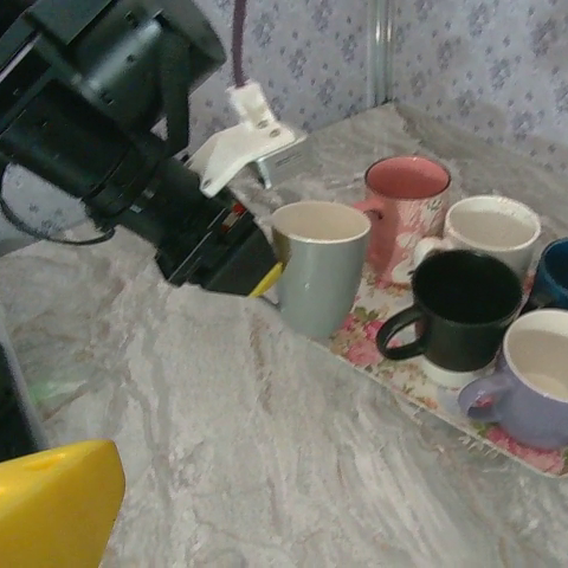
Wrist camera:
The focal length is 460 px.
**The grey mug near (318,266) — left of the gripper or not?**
yes

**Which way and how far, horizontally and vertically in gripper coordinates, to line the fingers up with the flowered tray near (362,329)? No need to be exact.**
right by 2 cm; down by 17 cm

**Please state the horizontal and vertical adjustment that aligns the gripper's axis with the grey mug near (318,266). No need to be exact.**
left by 2 cm; down by 7 cm

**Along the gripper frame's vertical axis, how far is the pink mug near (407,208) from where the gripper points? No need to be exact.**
down by 5 cm

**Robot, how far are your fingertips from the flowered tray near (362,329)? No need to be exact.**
about 39 cm

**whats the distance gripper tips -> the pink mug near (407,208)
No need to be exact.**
about 37 cm

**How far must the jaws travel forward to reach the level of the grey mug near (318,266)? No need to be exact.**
about 26 cm

